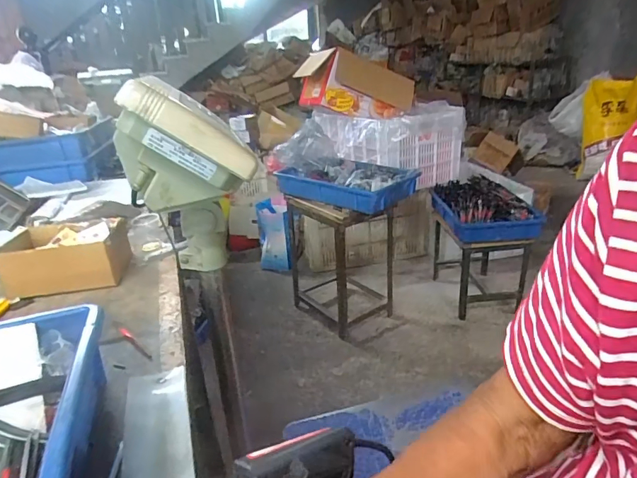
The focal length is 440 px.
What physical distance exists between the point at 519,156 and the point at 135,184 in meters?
2.627

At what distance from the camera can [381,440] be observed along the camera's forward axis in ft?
3.232

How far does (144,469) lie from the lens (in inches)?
13.42

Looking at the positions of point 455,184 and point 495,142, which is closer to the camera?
point 455,184

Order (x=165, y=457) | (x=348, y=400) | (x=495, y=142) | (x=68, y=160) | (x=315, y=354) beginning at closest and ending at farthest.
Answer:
(x=165, y=457)
(x=68, y=160)
(x=348, y=400)
(x=315, y=354)
(x=495, y=142)

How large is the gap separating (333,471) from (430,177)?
1.774 m

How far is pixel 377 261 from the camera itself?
2.043 metres

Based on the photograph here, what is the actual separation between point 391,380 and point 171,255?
0.876m

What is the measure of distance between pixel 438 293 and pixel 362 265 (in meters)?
0.375

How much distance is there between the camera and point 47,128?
1.199 meters

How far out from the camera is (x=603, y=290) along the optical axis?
8.07 inches

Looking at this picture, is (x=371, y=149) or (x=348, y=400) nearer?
(x=348, y=400)

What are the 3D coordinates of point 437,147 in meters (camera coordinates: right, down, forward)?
(0.496, -0.384, 1.856)

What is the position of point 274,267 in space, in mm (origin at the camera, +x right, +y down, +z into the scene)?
(-203, 133, 2064)

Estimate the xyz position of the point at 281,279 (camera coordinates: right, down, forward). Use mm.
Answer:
(-170, 186, 2030)

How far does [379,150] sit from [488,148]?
1.221m

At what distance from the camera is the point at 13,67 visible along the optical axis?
1645 millimetres

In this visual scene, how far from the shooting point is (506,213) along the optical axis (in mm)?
1485

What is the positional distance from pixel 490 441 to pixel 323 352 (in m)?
1.235

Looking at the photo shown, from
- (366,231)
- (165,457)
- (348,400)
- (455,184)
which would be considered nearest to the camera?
(165,457)

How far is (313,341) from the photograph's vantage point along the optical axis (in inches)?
61.42

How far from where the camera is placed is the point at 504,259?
2017mm
